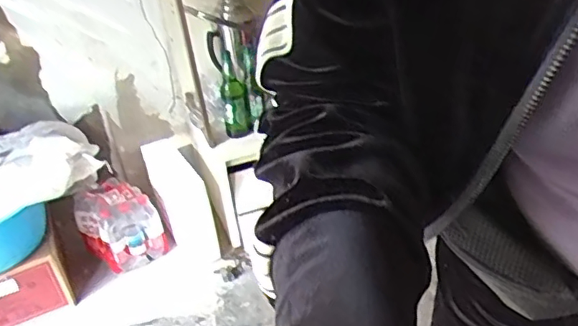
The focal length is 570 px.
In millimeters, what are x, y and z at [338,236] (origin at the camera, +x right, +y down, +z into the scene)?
(21, 31, 238)

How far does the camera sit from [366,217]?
0.25m

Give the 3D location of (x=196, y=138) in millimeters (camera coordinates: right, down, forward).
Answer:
(-270, -72, 1665)

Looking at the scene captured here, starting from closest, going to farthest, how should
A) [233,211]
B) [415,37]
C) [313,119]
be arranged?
[415,37], [313,119], [233,211]

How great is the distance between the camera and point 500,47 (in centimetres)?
24.8

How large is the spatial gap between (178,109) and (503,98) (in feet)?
5.02

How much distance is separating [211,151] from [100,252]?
47.5cm

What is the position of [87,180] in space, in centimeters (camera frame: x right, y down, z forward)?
(-55.6, 4.8, 156.5)

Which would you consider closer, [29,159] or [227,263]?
[29,159]

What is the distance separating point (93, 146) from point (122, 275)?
0.43 m

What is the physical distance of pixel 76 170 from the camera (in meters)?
1.46

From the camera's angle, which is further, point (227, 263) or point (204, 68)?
point (227, 263)

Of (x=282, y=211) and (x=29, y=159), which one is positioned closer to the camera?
(x=282, y=211)

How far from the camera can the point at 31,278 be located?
1541 mm

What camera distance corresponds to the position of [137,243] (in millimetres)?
1680

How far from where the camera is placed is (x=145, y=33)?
1619 millimetres

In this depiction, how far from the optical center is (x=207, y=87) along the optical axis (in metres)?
1.52

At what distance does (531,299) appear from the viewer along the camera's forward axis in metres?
0.45

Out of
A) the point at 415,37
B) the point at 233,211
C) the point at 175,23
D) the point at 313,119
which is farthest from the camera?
the point at 233,211

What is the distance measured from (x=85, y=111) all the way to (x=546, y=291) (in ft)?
4.34

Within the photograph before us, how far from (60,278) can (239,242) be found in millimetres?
511

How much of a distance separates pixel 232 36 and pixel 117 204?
0.58m

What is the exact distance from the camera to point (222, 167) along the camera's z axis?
5.084 ft
